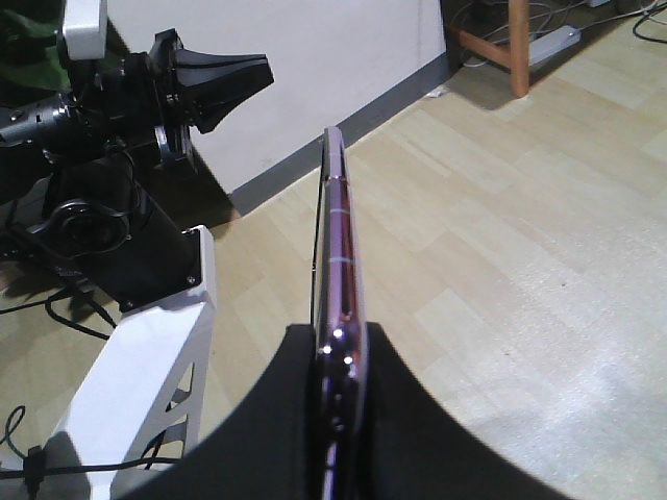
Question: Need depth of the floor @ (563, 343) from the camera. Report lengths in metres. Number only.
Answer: 1.170

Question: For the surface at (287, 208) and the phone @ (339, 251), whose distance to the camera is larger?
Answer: surface at (287, 208)

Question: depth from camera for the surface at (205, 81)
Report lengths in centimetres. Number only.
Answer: 40.0

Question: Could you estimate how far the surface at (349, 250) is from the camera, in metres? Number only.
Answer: 0.125

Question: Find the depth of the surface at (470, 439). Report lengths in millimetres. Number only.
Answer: 74

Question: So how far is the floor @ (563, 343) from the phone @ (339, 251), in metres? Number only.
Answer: 1.191

